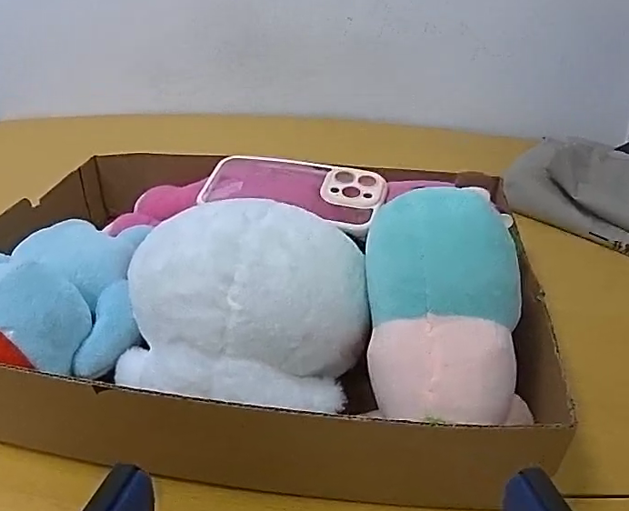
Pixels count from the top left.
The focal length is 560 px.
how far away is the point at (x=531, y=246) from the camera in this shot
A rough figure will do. The distance between the lens and the point at (x=531, y=246) is 613 millimeters.
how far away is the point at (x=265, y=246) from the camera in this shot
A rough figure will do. The distance between the lens and the point at (x=265, y=246) is 323 millimeters.
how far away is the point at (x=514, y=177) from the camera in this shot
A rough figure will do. The distance between the lens and the point at (x=514, y=177) is 709 millimeters.
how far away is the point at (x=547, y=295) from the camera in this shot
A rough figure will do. The distance between the lens and the point at (x=547, y=295) is 528 millimeters.
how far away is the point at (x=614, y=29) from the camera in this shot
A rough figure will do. The distance between the lens and the point at (x=614, y=29) is 863 millimeters.
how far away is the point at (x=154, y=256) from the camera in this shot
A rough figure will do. The distance between the lens and the point at (x=154, y=256) is 333 millimeters.
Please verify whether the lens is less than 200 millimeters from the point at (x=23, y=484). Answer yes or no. no
